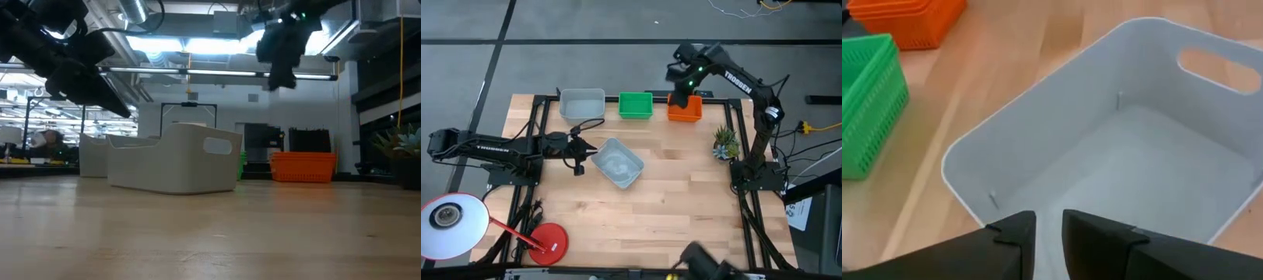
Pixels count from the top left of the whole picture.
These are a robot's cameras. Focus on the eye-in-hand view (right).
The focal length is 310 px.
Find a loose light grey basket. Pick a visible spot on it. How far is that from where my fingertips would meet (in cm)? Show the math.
Where the fingertips would meet: pixel (1048, 228), depth: about 11.0 cm
Loose light grey basket: pixel (1130, 163), depth: about 26.0 cm
Ahead = object depth - fingertip depth = 26.0 - 11.0 = 15.0 cm
Right of the fingertips: about 8.4 cm
Down from the fingertips: about -2.9 cm
Straight-line distance = sqrt(ahead^2 + right^2 + down^2) = sqrt(15.0^2 + 8.4^2 + (-2.9)^2) = 17.4 cm
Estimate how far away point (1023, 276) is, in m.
0.065
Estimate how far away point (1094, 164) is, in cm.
26.7
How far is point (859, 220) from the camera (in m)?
0.282
